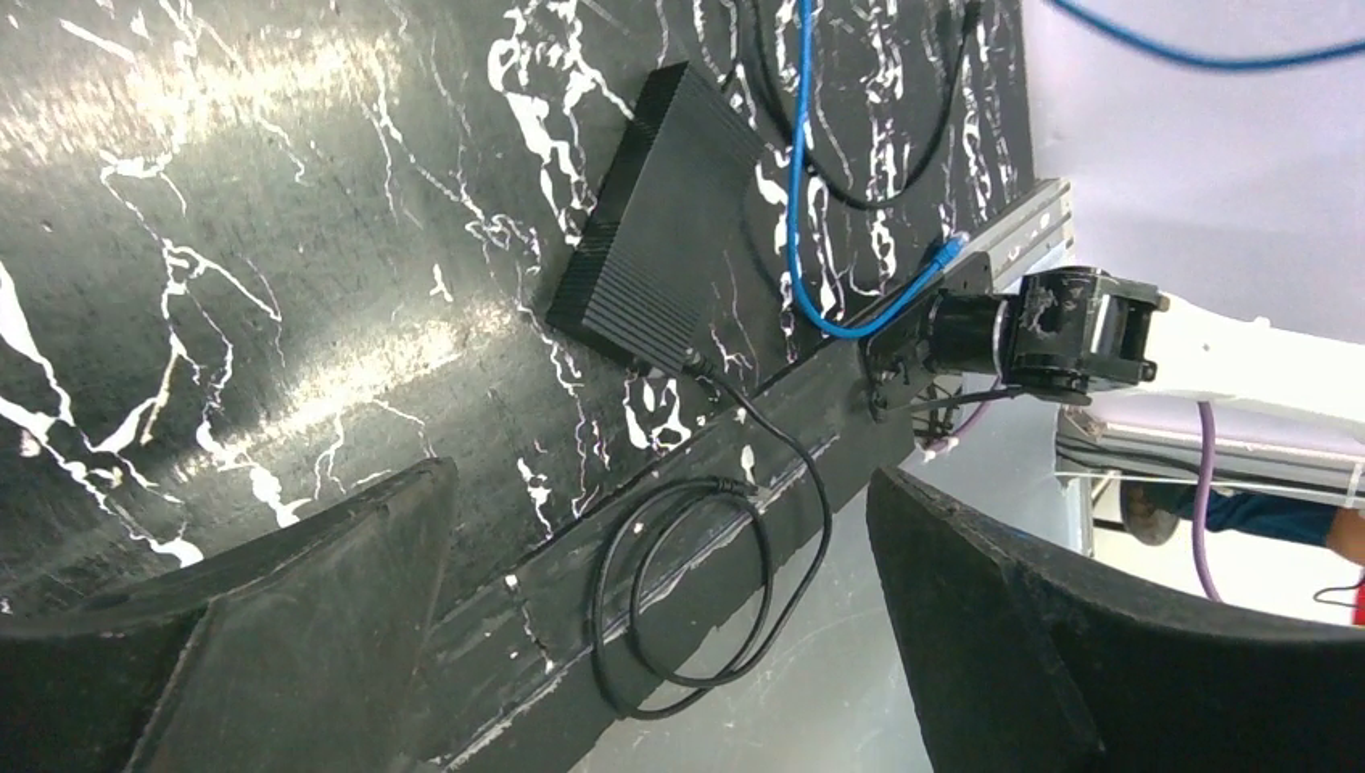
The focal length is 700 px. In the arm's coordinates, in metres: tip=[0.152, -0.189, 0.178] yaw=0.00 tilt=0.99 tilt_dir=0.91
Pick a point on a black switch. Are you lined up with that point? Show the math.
Black switch: at (652, 226)
Where the gripper would land if lowered vertically: (366, 386)
Error right in the picture ≈ 0.126 m
Error up in the picture ≈ 0.066 m
Picture right, in the arm's axes = (cos(yaw), sin(yaw)) = (cos(0.00), sin(0.00)) = (1.000, 0.000)
Picture up, in the arm's axes = (-sin(yaw), cos(yaw)) = (0.000, 1.000)
Move = error right * picture right + error up * picture up = 0.126 * (1.000, 0.000) + 0.066 * (0.000, 1.000) = (0.126, 0.066) m
New position = tip + move = (0.152, -0.189) + (0.126, 0.066) = (0.278, -0.123) m
Length of the move = sqrt(0.126^2 + 0.066^2) = 0.142 m
Lined up (within 0.02 m)? 0.142 >= 0.02, so no
